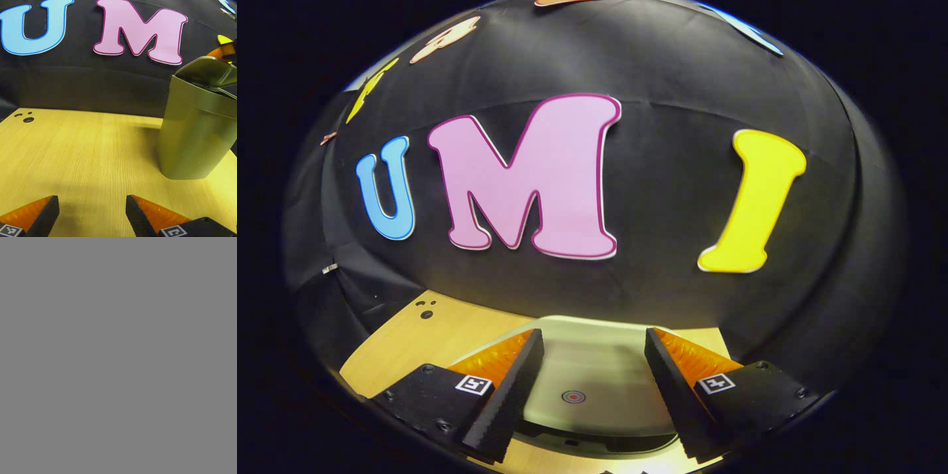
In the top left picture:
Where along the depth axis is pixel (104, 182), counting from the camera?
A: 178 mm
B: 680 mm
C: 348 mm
C
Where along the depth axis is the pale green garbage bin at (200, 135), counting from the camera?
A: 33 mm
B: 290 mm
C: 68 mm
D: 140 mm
B
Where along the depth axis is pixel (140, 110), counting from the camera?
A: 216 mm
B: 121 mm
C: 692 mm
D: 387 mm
C
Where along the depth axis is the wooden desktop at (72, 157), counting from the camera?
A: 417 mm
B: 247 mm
A
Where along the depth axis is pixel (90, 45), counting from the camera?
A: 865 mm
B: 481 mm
B
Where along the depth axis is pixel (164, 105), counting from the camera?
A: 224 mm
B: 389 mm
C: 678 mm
C
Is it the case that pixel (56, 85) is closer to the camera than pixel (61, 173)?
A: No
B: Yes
A
